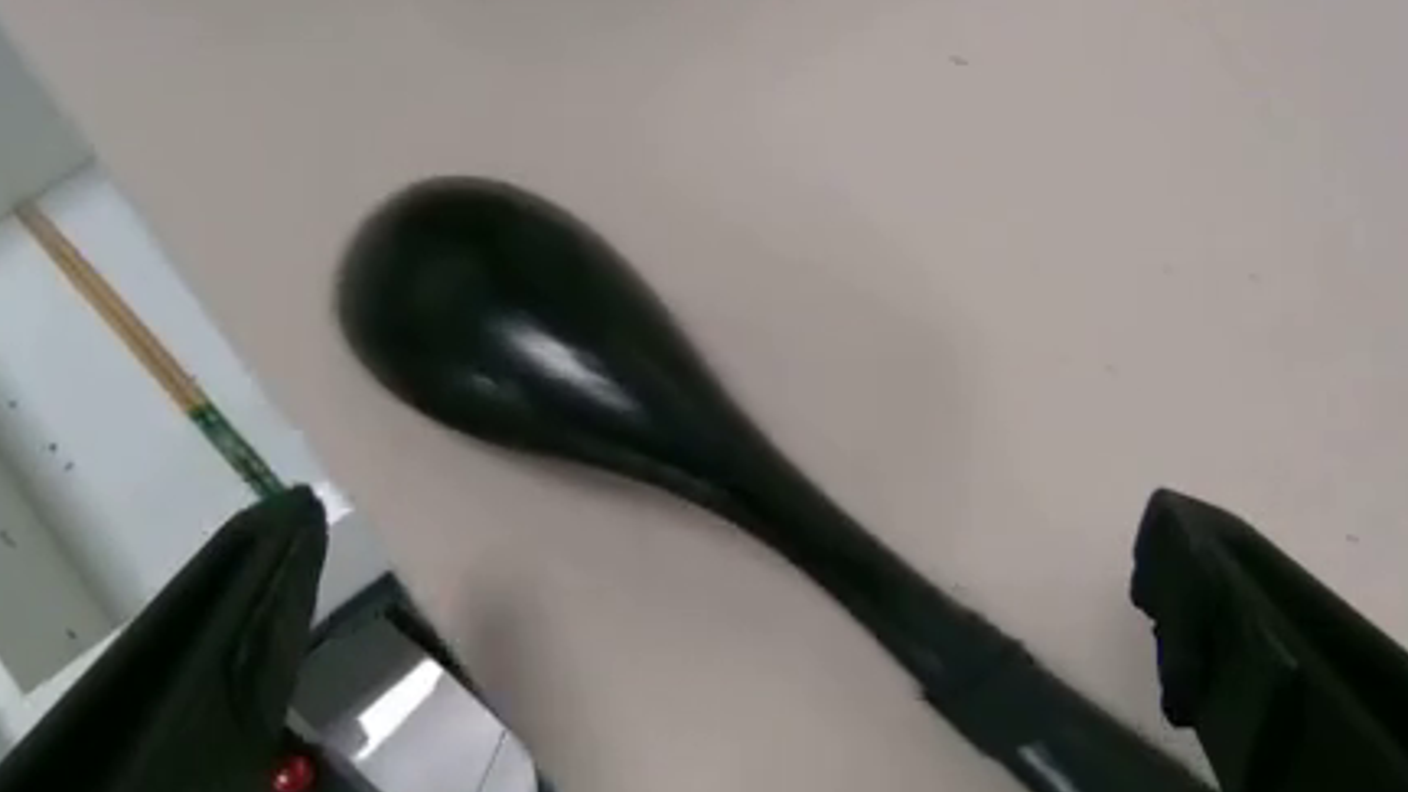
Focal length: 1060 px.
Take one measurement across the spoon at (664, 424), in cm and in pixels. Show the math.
Actual size ≈ 15.8 cm
Edge pixels: (360, 225), (1175, 759)
Size in pixels = √((1175 − 360)² + (759 − 225)²) = 974 px
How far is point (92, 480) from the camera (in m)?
0.605
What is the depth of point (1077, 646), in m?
0.177
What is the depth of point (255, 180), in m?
0.184
